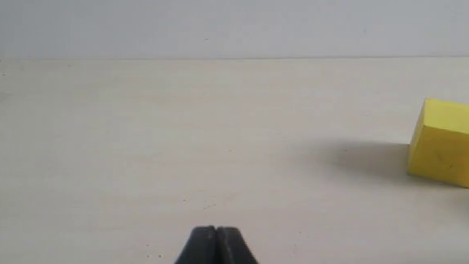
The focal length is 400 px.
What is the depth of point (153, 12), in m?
0.623
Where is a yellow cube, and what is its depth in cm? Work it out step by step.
Location: (444, 142)
Opposite edges: (439, 181), (453, 102)
Size in the image = sqrt((453 - 439)**2 + (181 - 102)**2) = 80 px
Real size ~ 8.2 cm
Distance = focal length * real size / size in the image = 400 * 8.2 / 80 = 41.0 cm
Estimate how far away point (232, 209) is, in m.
0.379
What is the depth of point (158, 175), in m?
0.421
